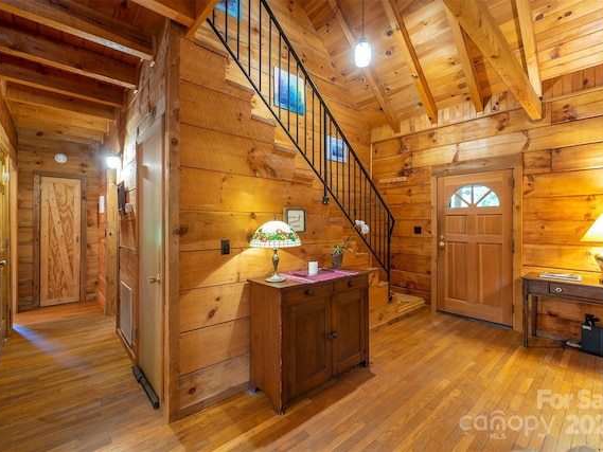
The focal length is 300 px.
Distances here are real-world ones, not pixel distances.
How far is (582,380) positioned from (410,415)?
1654 millimetres

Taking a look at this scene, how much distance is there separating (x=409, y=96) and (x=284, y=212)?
3017 mm

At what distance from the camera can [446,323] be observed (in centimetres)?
382

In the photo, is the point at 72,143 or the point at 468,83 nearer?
the point at 468,83

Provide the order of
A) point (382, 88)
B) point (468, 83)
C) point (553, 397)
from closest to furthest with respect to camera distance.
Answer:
1. point (553, 397)
2. point (468, 83)
3. point (382, 88)

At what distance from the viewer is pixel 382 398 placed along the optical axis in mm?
2222

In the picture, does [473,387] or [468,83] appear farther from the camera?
[468,83]

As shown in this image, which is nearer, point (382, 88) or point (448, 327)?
point (448, 327)

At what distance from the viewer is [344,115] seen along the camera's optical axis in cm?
472

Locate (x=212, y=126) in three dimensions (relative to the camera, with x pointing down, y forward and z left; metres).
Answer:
(-0.71, 2.14, 0.63)

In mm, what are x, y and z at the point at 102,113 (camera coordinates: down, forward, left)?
(-1283, 3479, 2271)

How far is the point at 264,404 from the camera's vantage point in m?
2.16

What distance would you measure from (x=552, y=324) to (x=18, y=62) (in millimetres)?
5876

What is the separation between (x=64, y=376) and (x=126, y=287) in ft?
2.76

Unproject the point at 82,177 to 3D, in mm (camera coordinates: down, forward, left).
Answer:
(-788, 4933, 3541)

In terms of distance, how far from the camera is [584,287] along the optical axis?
2.73 m

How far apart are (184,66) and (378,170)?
11.9ft

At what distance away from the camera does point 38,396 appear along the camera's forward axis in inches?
91.0

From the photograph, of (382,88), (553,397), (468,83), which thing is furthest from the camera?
(382,88)

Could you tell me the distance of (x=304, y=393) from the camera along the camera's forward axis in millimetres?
2293

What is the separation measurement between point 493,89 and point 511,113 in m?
0.38

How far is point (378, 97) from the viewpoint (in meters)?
4.39

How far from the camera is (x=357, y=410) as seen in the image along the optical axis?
2090mm
